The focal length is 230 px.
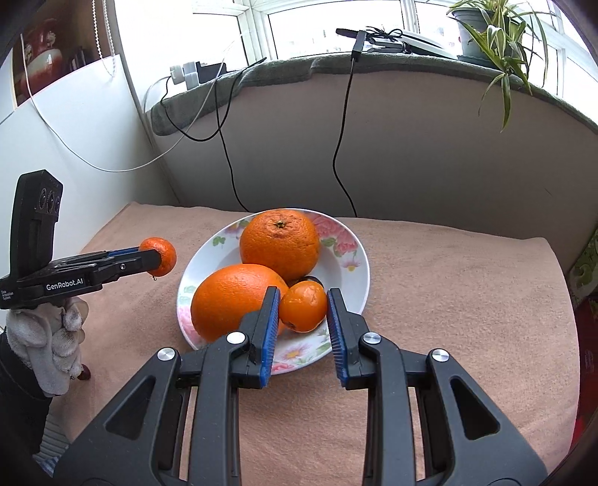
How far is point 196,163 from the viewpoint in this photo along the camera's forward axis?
18.96 inches

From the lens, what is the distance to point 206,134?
0.41 metres

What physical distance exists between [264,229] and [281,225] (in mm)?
15

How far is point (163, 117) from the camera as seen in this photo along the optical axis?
0.41 metres

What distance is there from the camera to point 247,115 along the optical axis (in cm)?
35.9

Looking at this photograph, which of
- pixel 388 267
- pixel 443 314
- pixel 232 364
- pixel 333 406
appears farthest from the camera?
pixel 388 267

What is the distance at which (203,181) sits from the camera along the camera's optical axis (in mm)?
511

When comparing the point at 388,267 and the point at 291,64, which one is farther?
the point at 291,64

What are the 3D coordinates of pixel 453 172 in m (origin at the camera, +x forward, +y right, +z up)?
(0.308, 0.252, 0.105)

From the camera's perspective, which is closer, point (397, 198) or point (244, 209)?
point (397, 198)

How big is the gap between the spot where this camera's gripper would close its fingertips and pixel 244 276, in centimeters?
4.4

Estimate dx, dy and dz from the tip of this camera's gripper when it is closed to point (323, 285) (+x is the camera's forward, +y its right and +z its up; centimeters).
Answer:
(7.4, 2.0, -0.8)

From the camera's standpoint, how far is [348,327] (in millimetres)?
84

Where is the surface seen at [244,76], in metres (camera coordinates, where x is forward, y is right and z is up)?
(0.305, -0.092, 0.264)

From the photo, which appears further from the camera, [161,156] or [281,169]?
[161,156]

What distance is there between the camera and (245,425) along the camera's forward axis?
0.13m

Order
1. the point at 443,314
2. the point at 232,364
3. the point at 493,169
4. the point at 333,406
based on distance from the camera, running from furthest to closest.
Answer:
the point at 493,169 → the point at 443,314 → the point at 333,406 → the point at 232,364

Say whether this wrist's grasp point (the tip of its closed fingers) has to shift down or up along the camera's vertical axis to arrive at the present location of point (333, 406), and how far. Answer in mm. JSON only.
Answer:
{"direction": "down", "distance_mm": 86}

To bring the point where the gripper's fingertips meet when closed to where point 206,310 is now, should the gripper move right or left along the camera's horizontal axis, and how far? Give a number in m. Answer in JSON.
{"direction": "left", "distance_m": 0.062}

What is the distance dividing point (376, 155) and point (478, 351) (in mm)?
311

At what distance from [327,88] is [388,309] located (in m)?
0.31

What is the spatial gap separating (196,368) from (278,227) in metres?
0.14

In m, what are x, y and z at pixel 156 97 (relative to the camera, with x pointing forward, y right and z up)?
(0.437, -0.379, 0.368)

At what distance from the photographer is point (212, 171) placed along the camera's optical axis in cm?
47.7

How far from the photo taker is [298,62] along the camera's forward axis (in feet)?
0.91

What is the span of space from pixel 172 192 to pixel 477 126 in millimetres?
740

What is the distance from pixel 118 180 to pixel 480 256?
697 mm
